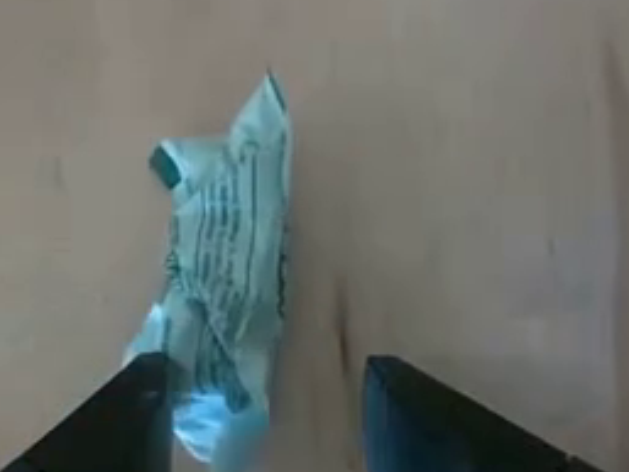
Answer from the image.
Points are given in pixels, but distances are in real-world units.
From the spot at (583, 262) to the spot at (356, 91) it is thirty-nine millimetres.
From the spot at (265, 13) to the spot at (586, 11) it is forty-five millimetres.
From the spot at (145, 250) to the spot at (160, 123) it is twenty millimetres.
